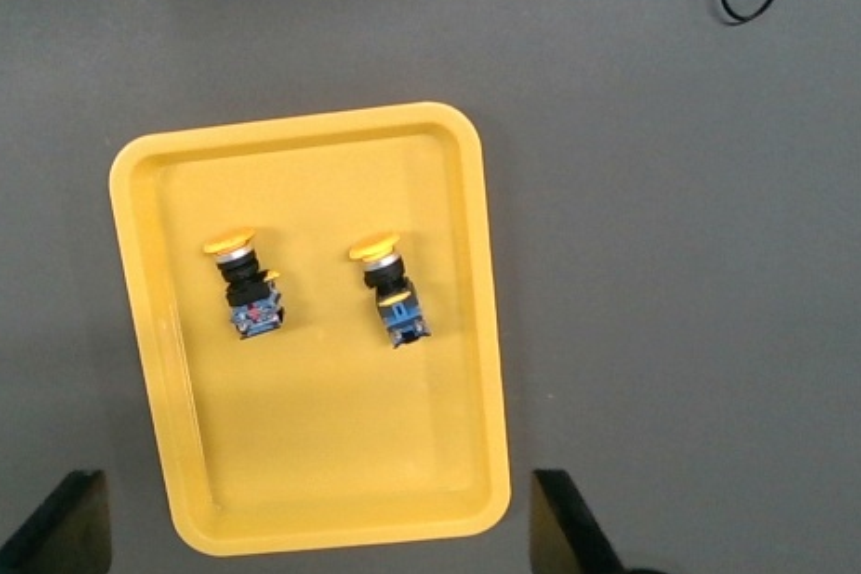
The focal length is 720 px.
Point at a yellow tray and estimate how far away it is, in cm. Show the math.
Pixel: (313, 435)
Edges: (290, 119), (337, 545)
Size in the image = sqrt((337 - 290)**2 + (545 - 119)**2) = 429 px
Actual size ~ 33.4 cm
Depth = focal length * actual size / size in the image = 720 * 33.4 / 429 = 56.1 cm
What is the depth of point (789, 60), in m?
0.506
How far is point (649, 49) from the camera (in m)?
0.509
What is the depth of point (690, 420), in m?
0.563
